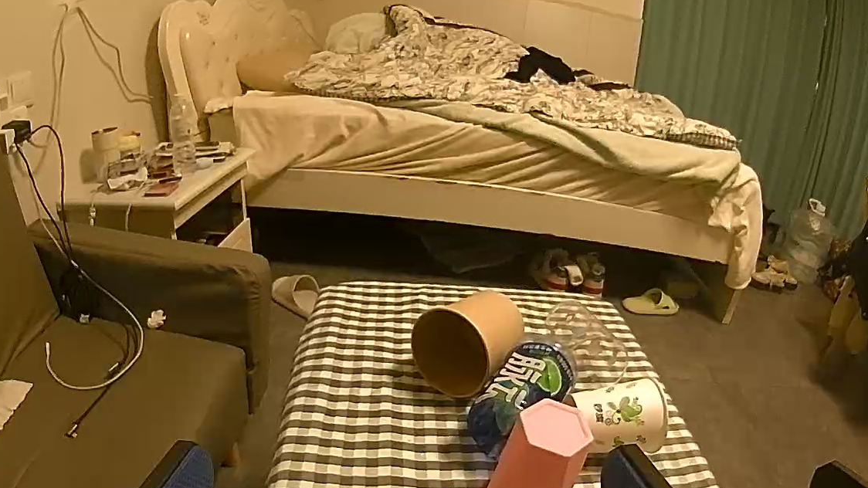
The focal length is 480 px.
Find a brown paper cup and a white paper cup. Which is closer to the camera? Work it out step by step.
Brown paper cup: pixel (459, 342), depth: about 47.4 cm
White paper cup: pixel (626, 411), depth: about 36.0 cm
Comparison: 36.0 < 47.4
Closer to the camera: white paper cup
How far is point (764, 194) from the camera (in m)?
2.655
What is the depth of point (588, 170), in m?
1.355
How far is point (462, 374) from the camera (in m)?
0.462
